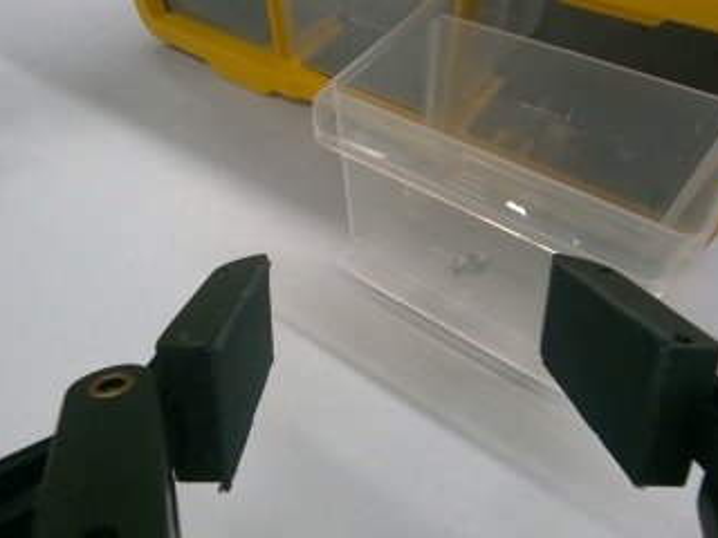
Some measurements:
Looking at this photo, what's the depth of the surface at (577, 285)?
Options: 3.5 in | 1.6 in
3.5 in
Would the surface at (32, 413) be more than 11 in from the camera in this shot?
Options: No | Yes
No
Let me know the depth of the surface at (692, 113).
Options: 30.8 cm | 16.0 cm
16.0 cm
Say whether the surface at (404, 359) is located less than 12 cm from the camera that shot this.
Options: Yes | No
No
